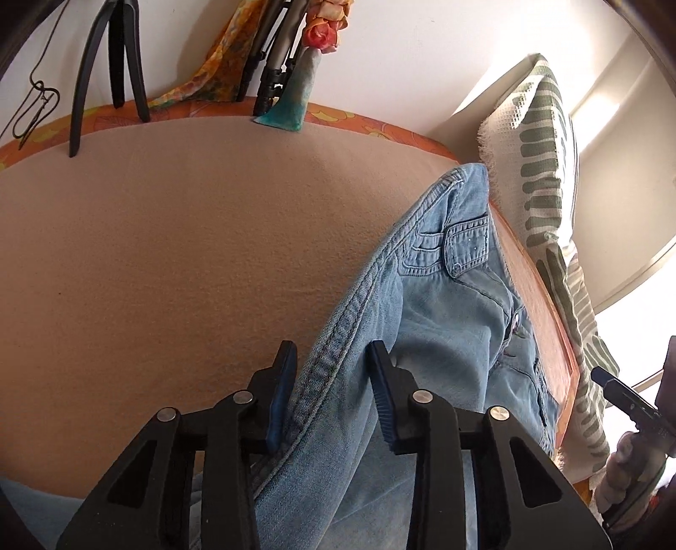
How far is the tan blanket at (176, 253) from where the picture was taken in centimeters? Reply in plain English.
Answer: I'd say 14.7 centimetres.
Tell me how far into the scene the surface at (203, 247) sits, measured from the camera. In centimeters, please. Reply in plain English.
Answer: Maybe 15.7 centimetres.
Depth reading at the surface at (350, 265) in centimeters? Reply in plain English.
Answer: 20.3 centimetres or so.
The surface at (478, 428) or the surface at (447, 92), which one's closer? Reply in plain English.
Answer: The surface at (478, 428), by the look of it.
